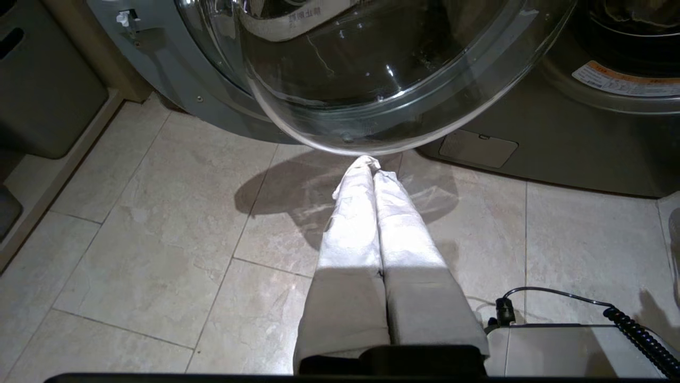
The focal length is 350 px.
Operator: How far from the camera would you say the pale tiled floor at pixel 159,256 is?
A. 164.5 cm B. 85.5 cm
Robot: B
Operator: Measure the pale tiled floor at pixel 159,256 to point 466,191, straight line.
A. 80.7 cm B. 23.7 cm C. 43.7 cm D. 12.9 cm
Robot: A
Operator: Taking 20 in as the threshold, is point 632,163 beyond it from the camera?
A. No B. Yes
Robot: B
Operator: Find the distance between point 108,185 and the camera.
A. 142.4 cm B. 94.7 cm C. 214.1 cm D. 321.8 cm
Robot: B
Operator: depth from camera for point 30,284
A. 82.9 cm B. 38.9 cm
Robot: A
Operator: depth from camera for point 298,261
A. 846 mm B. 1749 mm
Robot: A
